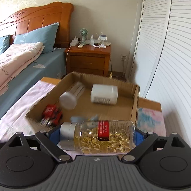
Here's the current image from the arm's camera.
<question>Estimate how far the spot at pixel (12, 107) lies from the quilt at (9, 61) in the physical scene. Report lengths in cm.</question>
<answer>58.4 centimetres</answer>
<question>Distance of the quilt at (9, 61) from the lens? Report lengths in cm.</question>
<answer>65.6 centimetres</answer>
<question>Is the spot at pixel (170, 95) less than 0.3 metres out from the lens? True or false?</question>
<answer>false</answer>
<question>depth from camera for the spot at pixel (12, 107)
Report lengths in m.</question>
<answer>0.342 metres</answer>
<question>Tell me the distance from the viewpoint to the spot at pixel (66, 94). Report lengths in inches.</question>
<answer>11.8 inches</answer>
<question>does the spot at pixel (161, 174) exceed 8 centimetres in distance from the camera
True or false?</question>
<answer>false</answer>
